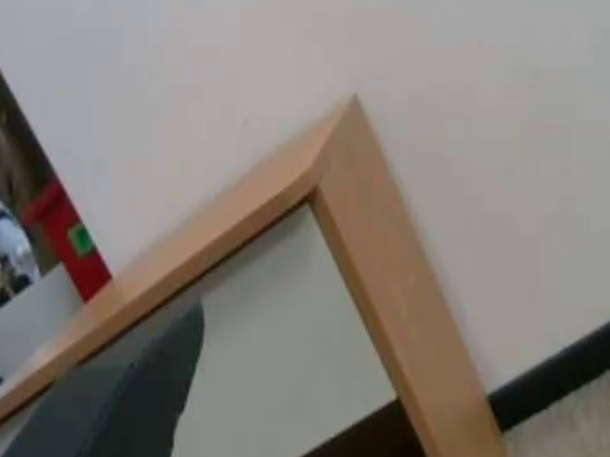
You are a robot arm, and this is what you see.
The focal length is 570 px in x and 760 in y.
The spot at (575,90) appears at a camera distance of 27.9 in.
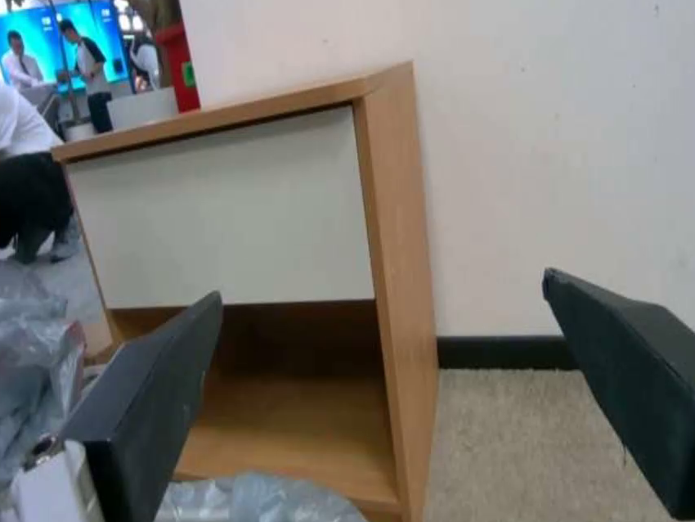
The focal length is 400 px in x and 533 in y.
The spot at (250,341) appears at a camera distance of 33.1 in.
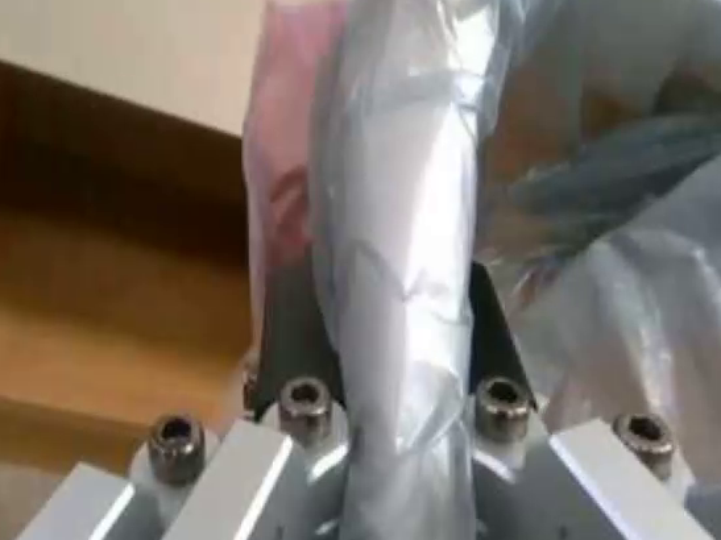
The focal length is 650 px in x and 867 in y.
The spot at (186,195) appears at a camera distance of 28.6 in.
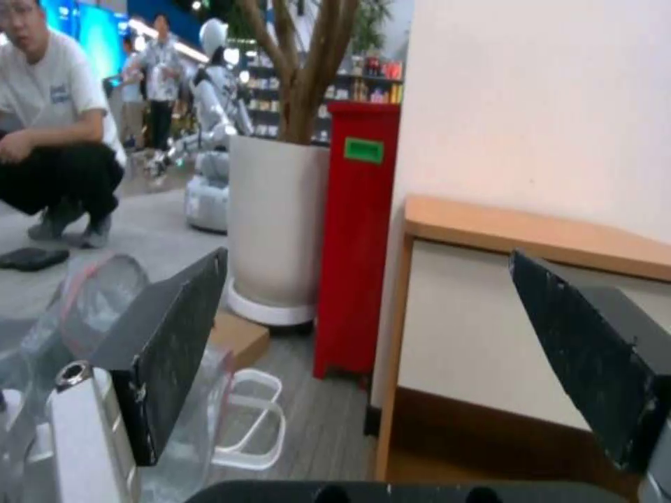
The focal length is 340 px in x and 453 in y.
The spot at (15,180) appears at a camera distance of 57.3 in.
